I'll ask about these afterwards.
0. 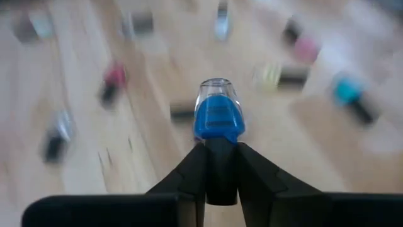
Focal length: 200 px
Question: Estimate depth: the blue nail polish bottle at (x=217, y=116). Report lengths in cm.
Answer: ~10.2 cm.

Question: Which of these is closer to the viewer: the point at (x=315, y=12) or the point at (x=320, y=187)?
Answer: The point at (x=320, y=187).

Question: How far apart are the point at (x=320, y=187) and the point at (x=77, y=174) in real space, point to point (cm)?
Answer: ~26.0 cm.

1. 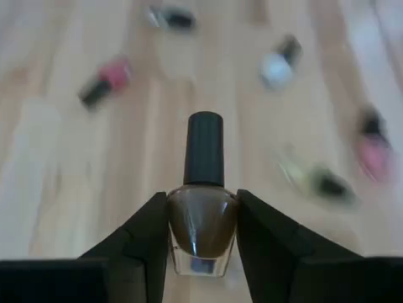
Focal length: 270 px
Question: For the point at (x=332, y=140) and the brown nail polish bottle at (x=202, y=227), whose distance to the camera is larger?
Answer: The point at (x=332, y=140).

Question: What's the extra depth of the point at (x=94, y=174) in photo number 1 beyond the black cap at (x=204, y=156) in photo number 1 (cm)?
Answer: ~13.6 cm.

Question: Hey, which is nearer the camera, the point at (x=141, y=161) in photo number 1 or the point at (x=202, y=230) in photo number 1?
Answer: The point at (x=202, y=230) in photo number 1.

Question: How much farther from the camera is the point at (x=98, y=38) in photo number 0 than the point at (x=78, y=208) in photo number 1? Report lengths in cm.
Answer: 11.2 cm.

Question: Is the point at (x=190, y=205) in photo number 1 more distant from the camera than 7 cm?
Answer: Yep.

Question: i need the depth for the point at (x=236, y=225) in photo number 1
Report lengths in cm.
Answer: ~9.6 cm.

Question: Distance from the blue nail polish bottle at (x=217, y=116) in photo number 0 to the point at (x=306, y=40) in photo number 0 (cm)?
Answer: ~25.2 cm.

